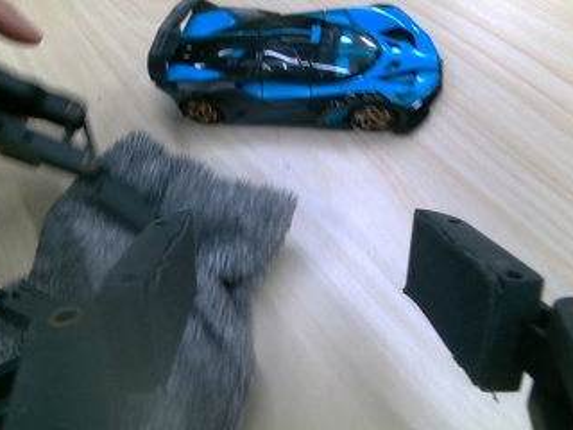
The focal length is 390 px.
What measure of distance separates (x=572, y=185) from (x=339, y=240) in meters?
0.105

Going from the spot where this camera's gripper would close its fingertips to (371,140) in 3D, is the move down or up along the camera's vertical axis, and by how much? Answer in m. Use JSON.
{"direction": "up", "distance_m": 0.044}

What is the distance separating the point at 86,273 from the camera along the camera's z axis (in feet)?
0.516

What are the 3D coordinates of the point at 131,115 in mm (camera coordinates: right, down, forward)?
(-95, -61, 233)

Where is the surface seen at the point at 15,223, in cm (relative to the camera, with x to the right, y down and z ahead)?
(-15.2, 0.5, 21.1)

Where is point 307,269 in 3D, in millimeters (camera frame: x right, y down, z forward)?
(9, 25, 176)

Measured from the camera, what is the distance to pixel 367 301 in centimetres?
16.6

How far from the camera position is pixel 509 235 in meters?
0.171

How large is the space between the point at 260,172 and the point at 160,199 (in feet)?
0.172

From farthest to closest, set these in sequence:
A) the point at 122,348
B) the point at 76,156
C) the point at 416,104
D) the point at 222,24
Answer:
the point at 222,24 > the point at 416,104 > the point at 76,156 > the point at 122,348

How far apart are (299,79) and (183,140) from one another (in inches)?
2.94

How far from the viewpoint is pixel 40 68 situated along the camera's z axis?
267mm

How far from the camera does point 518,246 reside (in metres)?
0.168

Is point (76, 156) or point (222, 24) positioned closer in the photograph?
point (76, 156)

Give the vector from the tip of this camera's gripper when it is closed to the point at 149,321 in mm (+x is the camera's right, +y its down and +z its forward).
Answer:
(-28, 12, -46)

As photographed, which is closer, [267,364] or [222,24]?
[267,364]

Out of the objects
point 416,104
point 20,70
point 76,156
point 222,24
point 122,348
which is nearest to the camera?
point 122,348

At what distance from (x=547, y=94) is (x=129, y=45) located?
253 millimetres

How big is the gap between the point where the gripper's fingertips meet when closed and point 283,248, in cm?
7.0

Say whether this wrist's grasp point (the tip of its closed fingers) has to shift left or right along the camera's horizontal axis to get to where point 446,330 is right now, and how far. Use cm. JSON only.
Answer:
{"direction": "right", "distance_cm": 3.0}

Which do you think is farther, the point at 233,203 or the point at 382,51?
the point at 382,51

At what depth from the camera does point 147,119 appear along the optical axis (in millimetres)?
230

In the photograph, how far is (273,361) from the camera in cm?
16.1

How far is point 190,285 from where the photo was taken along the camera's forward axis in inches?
3.56

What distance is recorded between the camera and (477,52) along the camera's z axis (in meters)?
0.216

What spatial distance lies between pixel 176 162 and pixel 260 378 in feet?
0.358
